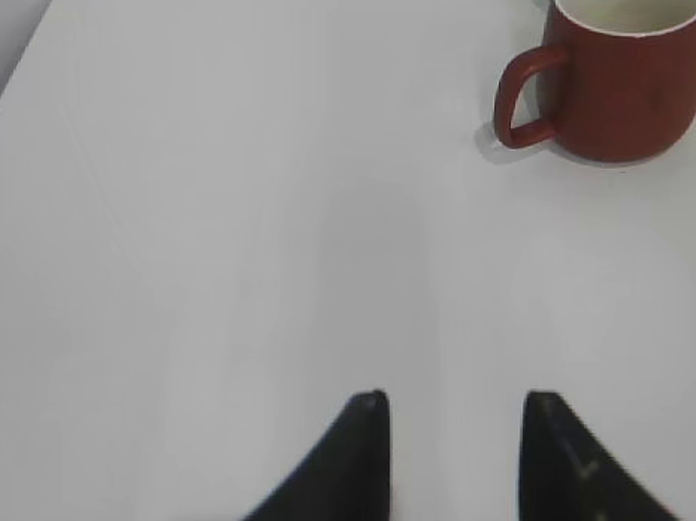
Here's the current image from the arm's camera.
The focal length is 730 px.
Prompt: When the cup is dragged toward the photo's centre, which side of it leads, right or left?
Response: left

Prompt: Of two statements, 'the cup is left of the centre' and 'the cup is right of the centre', which is true, the second or the first?
Response: the second

